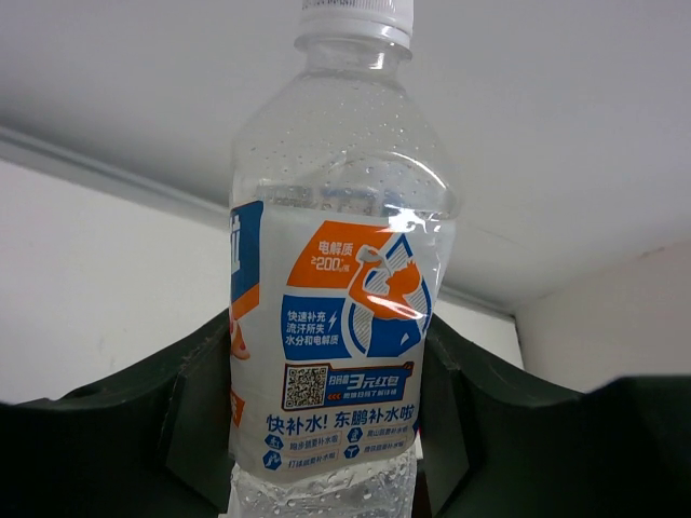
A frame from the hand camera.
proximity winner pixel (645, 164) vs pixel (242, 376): pixel (242, 376)
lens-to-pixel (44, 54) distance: 40.9 cm
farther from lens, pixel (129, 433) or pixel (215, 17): pixel (215, 17)
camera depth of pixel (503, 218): 66.0 cm
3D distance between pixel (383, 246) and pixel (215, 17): 37.6 cm
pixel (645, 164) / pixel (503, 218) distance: 19.4 cm
